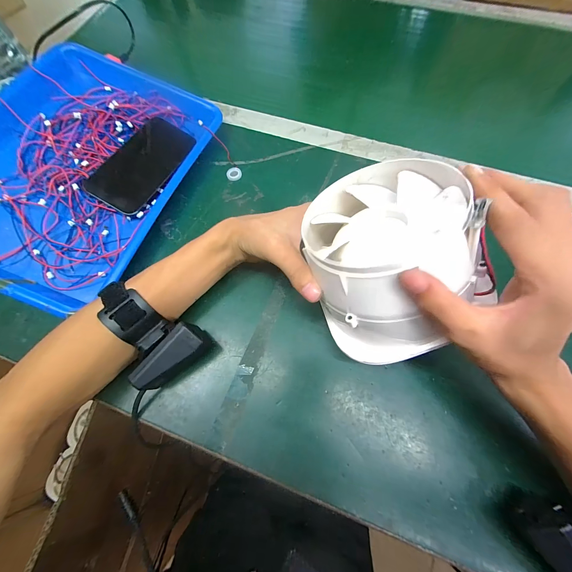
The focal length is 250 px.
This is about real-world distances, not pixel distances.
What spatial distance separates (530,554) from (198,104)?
589 mm

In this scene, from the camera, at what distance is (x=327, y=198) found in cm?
21.8

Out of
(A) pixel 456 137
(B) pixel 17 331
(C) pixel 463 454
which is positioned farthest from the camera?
(A) pixel 456 137

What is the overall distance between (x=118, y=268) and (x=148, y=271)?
0.244 feet

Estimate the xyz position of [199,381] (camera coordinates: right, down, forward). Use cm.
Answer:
(-8.9, 9.8, 26.2)

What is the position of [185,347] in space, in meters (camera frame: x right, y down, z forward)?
(-0.092, 0.056, 0.232)

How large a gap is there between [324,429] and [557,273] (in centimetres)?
20.8

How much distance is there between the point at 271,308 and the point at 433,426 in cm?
19.3

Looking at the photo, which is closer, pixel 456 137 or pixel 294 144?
pixel 294 144

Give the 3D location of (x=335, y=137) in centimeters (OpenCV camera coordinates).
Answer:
(7.2, -21.9, 37.4)

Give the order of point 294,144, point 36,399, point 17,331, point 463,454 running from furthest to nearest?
1. point 294,144
2. point 17,331
3. point 463,454
4. point 36,399

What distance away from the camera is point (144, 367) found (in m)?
0.228

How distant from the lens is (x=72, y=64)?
35.8 centimetres

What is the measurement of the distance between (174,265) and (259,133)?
256 millimetres

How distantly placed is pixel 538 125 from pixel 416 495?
883 mm

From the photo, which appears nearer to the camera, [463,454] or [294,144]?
[463,454]

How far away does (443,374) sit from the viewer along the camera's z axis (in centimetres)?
25.6

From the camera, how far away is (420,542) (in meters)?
0.206

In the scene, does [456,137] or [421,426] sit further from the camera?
[456,137]

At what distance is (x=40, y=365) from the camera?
0.201 meters

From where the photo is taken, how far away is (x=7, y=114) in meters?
0.319

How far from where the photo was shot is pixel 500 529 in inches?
8.23

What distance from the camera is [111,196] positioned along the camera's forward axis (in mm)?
317
